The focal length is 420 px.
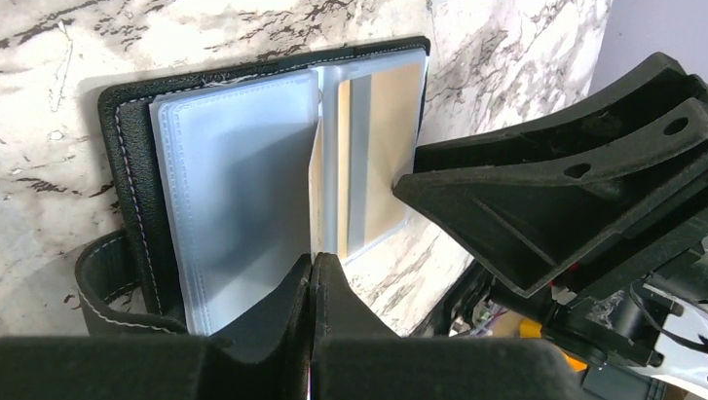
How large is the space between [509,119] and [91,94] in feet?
1.046

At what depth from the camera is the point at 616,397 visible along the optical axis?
7.345 feet

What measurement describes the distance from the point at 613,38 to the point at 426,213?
18.99 inches

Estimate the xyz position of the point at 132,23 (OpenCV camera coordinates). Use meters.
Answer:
(-0.056, -0.045, 0.105)

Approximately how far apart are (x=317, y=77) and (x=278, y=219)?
55mm

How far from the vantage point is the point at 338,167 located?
180mm

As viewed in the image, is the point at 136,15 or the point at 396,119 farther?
the point at 396,119

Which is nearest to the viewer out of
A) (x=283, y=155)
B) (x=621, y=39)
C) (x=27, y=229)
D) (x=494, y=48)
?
(x=27, y=229)

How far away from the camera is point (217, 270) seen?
146mm

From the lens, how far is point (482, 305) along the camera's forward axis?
0.455 meters

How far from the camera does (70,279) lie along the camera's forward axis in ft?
0.371

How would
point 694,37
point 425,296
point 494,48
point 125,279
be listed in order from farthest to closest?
point 694,37, point 425,296, point 494,48, point 125,279

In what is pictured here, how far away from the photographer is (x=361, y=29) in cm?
17.5

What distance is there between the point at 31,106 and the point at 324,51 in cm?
9.8

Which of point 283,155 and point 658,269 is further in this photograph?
point 658,269

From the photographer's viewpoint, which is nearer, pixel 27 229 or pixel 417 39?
pixel 27 229

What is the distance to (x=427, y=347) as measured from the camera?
3.3cm

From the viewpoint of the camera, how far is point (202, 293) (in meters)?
0.143

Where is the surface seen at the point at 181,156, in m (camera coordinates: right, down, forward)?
(-0.050, -0.013, 0.120)

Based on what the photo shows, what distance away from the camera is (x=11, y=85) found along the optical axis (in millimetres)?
90

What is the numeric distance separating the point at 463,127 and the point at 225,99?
0.196 m

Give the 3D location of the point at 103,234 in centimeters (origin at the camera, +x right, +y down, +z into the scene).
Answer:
(-7.2, 1.0, 11.7)

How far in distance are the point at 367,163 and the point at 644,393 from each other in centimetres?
275.8
